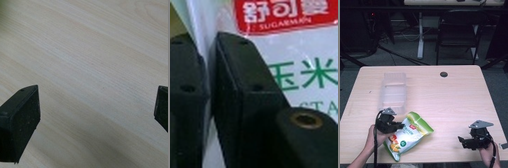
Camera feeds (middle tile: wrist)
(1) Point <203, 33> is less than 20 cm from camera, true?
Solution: Yes
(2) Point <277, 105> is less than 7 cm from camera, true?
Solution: No
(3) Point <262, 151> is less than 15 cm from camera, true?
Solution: Yes
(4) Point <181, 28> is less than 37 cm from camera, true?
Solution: Yes
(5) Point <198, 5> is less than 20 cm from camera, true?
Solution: Yes
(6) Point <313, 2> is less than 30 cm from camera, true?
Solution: Yes
